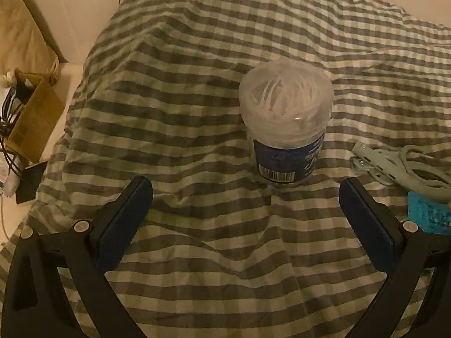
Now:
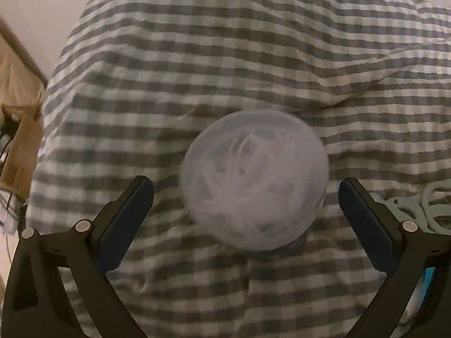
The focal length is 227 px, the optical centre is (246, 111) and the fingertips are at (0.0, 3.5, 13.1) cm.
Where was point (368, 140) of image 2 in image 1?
[357, 106]
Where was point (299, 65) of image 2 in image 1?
[308, 49]
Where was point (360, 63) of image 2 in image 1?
[353, 54]
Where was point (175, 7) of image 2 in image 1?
out of view
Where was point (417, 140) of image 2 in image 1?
[395, 113]
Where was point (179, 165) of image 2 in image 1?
[219, 106]
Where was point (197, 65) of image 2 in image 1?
[235, 38]
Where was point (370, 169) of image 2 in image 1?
[359, 129]
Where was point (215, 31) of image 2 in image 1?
[249, 17]
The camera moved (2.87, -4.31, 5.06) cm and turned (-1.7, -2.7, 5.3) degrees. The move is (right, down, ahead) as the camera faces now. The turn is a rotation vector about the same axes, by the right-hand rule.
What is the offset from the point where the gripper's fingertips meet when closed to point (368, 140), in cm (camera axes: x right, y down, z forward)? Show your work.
Match in image 1: (357, 106)
Lens distortion: too large to triangulate
Depth by eye ≈ 15.3 cm
Right of the camera ≈ 9.3 cm
Down from the camera ≈ 2.2 cm
Offset = (right, down, depth) − fingertips = (9.3, 2.2, 15.3) − (0.0, 3.5, 13.1) = (9.3, -1.3, 2.2) cm
Would closing now pinch that exact spot? no
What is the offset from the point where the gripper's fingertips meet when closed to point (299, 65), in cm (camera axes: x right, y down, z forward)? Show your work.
Match in image 1: (308, 49)
Lens distortion: too large to triangulate
Depth by eye ≈ 17.7 cm
Right of the camera ≈ 4.3 cm
Down from the camera ≈ -3.7 cm
Offset = (right, down, depth) − fingertips = (4.3, -3.7, 17.7) − (0.0, 3.5, 13.1) = (4.3, -7.2, 4.6) cm
Would closing now pinch that exact spot? no
